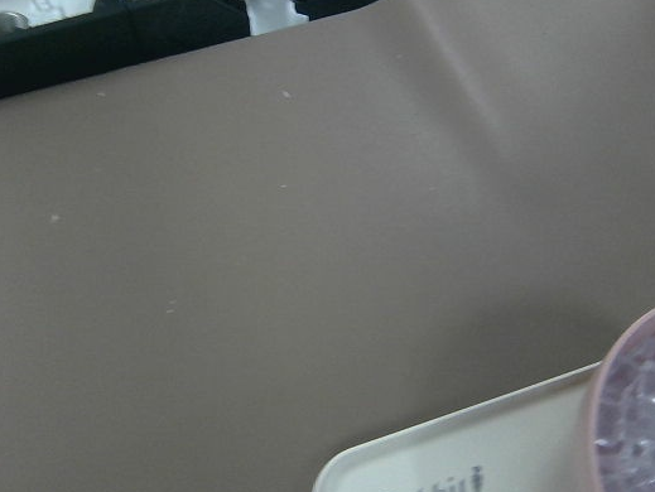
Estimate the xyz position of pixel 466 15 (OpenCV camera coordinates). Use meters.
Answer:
(0.137, -0.227, 0.577)

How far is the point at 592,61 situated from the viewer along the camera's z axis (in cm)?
56.0

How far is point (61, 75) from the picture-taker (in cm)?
52.1

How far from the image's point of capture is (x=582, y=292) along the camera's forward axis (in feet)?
1.503

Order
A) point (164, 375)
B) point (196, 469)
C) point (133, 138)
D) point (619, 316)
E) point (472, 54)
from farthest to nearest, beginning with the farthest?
point (472, 54), point (133, 138), point (619, 316), point (164, 375), point (196, 469)

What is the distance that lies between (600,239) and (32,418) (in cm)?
44.9

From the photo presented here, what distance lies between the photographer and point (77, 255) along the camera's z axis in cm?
45.4

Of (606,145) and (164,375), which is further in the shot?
(606,145)

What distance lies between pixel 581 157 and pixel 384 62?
0.197 meters

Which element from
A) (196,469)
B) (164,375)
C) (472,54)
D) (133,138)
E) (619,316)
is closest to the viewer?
(196,469)

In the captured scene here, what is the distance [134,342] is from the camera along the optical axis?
0.427 metres

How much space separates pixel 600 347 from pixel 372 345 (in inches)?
6.79

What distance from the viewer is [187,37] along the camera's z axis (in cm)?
54.2

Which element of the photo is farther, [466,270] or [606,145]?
[606,145]

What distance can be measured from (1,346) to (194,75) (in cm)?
27.5

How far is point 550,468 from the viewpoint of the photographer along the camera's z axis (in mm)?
400

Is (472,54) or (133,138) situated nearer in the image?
(133,138)

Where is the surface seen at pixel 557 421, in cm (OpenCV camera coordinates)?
(16.3, 12.5, 41.3)

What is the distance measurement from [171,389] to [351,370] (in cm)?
12.8

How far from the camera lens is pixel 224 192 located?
482mm

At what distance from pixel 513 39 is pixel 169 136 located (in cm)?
33.8

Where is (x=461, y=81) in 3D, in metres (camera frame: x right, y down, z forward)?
(0.124, -0.153, 0.543)

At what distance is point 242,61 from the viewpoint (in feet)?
1.777
